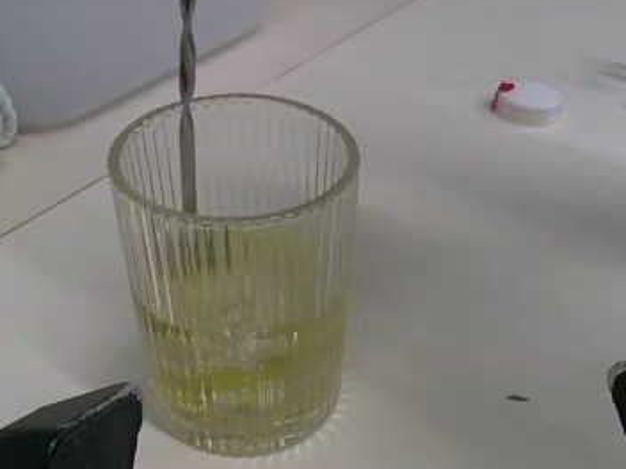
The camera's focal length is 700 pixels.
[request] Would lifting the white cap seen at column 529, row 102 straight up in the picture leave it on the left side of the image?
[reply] no
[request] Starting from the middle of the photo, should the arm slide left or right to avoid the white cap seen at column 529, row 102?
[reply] left
